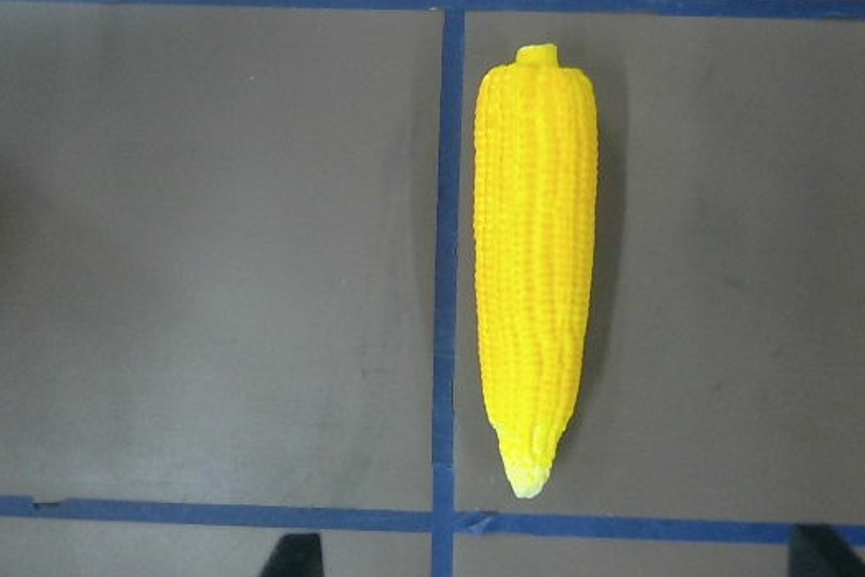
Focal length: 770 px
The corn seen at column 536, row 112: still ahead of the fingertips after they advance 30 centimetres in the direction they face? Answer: No
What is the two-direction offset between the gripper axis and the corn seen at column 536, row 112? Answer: 0.3 centimetres to the right, then 10.6 centimetres up
